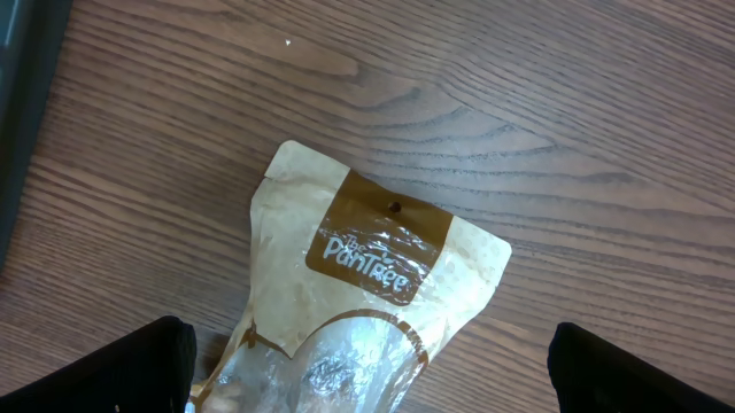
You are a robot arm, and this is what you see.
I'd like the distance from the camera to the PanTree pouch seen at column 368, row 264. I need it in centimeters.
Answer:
22 centimeters
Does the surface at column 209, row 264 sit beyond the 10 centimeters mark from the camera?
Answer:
yes
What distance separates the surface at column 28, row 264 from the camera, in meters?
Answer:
0.24 meters
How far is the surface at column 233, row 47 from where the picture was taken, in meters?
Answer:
0.22 meters
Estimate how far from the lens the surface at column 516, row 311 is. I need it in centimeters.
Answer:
25 centimeters
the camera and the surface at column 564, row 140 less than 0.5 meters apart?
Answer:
yes
